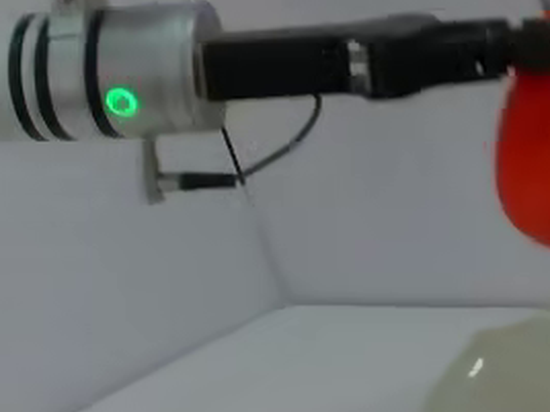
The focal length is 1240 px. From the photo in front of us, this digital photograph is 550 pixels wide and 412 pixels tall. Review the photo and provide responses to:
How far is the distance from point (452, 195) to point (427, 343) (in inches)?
4.06

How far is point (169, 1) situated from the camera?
1.051 metres

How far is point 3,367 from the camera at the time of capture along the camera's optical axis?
0.988m

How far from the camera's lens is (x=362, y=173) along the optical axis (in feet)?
3.102

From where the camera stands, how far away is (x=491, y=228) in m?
0.853

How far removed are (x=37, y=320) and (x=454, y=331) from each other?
0.341 meters

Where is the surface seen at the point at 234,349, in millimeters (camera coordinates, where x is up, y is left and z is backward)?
(-117, 33, -1024)

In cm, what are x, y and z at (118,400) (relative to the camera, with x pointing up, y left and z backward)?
(-15.3, 12.4, -99.2)

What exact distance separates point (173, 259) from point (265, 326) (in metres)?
0.097

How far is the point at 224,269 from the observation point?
1.081 meters

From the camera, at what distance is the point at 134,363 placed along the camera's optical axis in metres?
1.040

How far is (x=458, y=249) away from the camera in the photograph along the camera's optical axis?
89.0 cm

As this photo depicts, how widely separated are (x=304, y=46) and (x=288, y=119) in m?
0.465

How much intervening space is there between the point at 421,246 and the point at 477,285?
0.181 ft

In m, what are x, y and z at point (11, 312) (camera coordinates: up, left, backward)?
(-0.085, 0.209, -0.991)

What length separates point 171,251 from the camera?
1057mm

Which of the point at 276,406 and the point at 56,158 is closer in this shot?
the point at 276,406

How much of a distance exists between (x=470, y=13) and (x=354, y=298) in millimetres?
308

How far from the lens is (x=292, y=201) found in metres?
1.034
